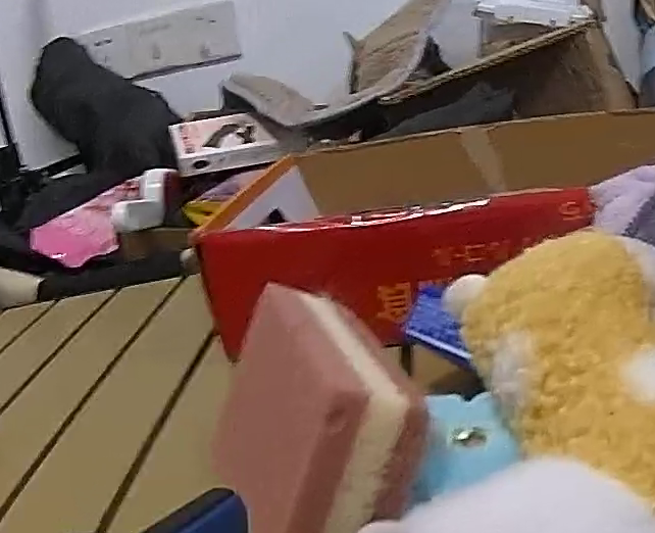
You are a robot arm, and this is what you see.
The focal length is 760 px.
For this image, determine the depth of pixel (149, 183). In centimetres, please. 73.3 cm
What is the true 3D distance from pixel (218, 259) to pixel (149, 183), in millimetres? 377 mm
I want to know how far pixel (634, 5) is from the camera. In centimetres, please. 100.2 cm
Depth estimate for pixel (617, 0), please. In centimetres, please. 103.5 cm
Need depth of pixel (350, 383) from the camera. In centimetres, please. 19.0 cm
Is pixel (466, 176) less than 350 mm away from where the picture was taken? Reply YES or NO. NO
